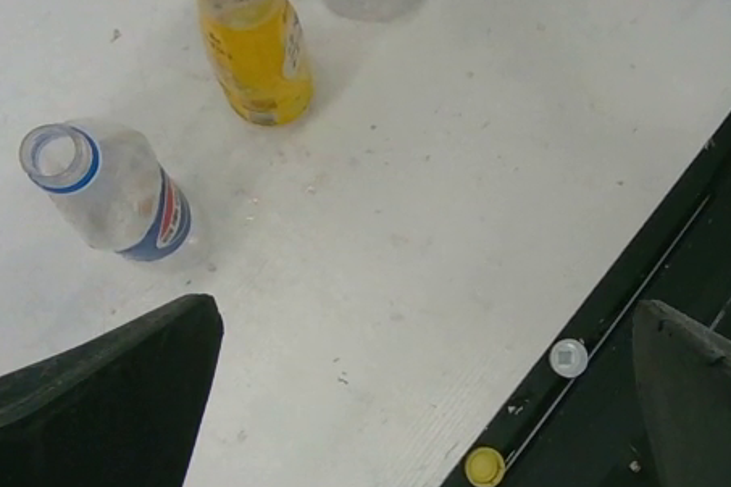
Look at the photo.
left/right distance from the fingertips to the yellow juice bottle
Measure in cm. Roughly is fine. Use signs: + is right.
-11
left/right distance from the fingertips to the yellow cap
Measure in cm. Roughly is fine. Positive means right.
+3
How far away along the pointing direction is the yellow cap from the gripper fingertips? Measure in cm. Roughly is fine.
12
